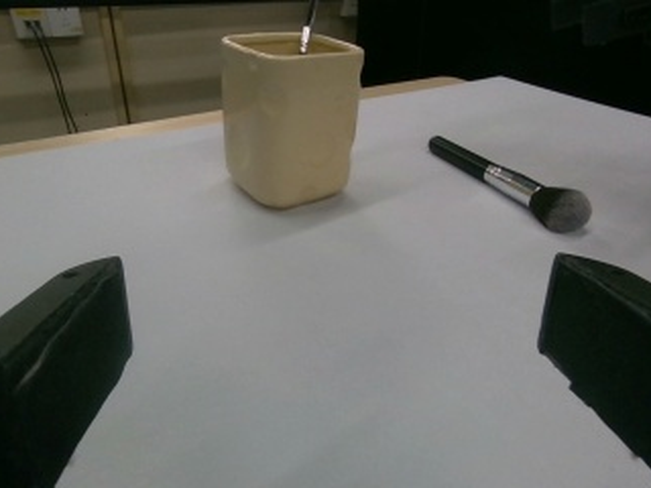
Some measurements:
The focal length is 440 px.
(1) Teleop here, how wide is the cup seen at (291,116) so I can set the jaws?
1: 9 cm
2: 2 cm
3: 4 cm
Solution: 1: 9 cm
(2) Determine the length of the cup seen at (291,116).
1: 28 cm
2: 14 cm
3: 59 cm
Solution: 2: 14 cm
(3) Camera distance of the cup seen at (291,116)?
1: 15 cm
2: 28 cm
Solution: 2: 28 cm
